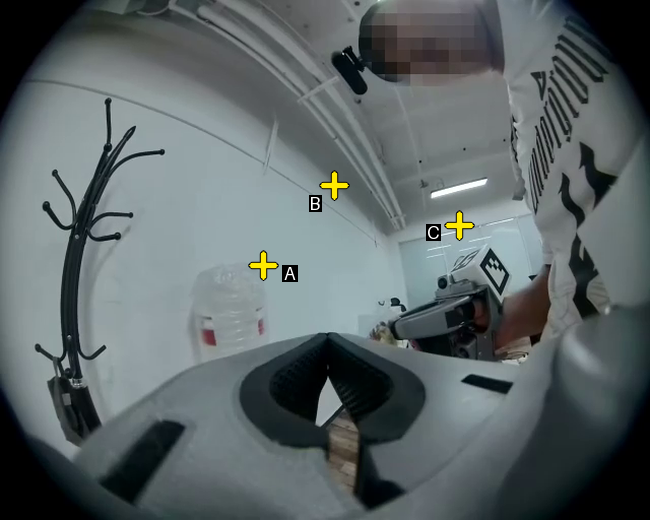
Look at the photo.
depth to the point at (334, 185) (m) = 1.90
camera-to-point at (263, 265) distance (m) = 0.90
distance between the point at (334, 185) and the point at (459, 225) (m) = 3.38
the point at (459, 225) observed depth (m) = 3.03
